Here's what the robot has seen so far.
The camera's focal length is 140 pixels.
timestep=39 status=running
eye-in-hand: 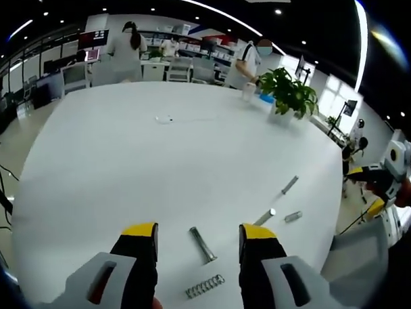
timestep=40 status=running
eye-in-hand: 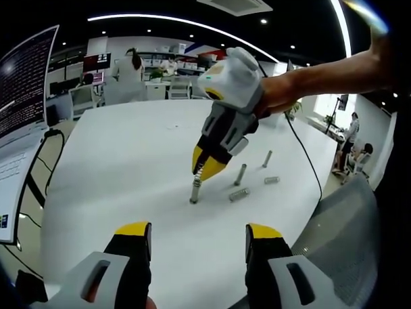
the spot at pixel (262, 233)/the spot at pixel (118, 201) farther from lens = the spot at pixel (118, 201)
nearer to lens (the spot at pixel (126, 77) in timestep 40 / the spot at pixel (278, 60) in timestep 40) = the spot at pixel (126, 77) in timestep 40
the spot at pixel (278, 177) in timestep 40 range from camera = 38.6 centimetres
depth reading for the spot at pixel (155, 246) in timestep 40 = 18.4 centimetres
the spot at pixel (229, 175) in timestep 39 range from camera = 31.8 centimetres
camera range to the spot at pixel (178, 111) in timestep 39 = 52.1 centimetres
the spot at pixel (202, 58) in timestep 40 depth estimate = 364.0 centimetres
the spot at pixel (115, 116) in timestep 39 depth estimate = 39.6 centimetres
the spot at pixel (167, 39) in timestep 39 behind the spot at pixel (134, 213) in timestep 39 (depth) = 361.1 centimetres
